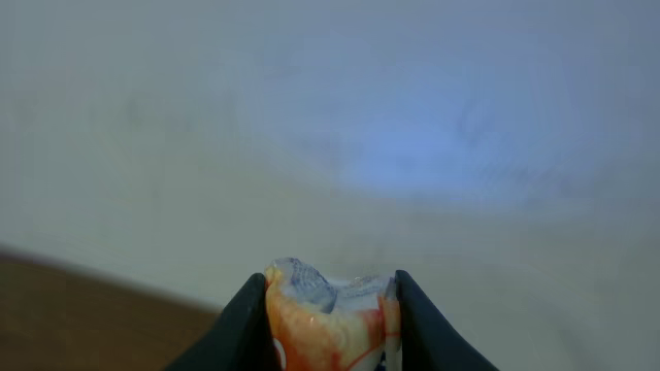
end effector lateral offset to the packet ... 0.2 centimetres right
